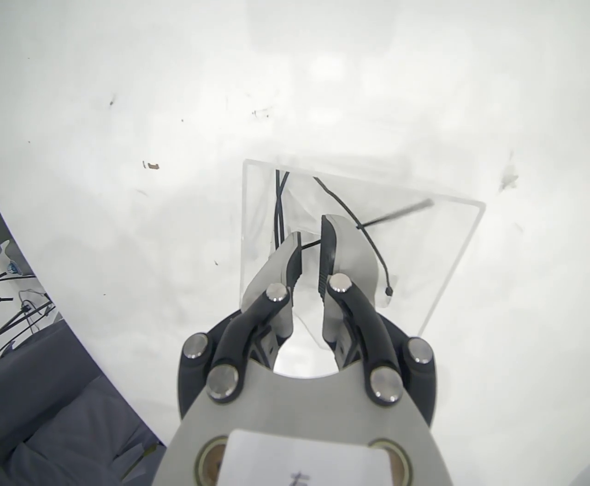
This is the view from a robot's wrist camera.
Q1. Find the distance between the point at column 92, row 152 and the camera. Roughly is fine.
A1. About 14 centimeters

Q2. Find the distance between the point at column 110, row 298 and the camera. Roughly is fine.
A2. About 20 centimeters

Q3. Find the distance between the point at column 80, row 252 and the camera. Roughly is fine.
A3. About 18 centimeters

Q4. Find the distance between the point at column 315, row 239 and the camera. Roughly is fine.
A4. About 14 centimeters

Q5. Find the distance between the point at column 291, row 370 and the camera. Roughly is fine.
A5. About 20 centimeters

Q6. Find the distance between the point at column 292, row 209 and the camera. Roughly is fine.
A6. About 14 centimeters

